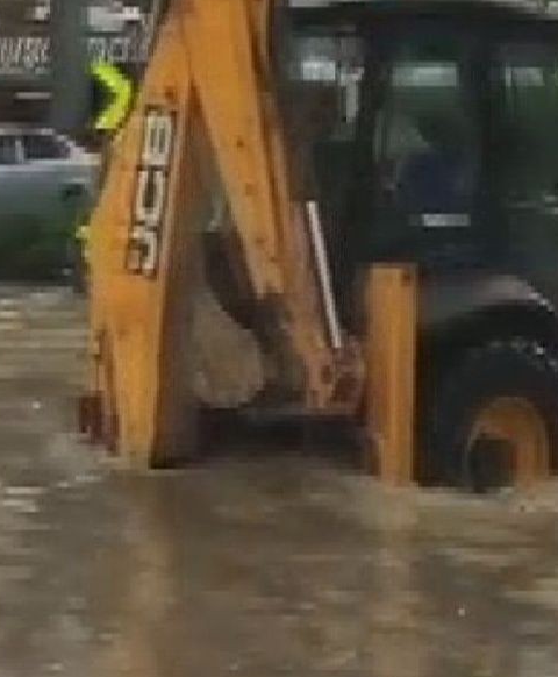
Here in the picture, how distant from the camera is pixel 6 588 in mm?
11702

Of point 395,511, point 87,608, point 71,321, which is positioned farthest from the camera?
point 71,321

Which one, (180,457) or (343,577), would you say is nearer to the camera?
(343,577)

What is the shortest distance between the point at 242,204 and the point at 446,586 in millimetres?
2554

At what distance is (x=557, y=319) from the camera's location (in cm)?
1426

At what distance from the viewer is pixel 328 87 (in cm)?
1392

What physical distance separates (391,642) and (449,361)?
325cm

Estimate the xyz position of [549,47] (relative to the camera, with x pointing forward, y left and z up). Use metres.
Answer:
(14.36, -1.29, 1.39)

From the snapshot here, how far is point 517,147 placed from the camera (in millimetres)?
14277

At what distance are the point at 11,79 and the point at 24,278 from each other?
722 inches

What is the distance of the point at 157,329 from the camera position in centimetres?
1385

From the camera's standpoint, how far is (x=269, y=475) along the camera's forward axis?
1423cm

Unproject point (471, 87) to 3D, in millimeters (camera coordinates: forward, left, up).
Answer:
(14132, -903, 1176)

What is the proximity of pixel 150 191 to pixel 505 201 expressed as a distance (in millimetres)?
1692

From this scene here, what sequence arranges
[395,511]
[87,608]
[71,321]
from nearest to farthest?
[87,608] < [395,511] < [71,321]

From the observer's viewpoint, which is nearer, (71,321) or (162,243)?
(162,243)

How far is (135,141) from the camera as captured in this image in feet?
46.0

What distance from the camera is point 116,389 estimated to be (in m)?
14.3

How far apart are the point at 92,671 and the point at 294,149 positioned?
4.17m

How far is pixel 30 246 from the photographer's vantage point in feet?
91.4

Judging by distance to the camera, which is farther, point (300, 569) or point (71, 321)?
point (71, 321)

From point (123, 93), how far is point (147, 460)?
5.79ft

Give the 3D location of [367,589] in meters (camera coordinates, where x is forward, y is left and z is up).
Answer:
(11.67, -0.35, -0.97)
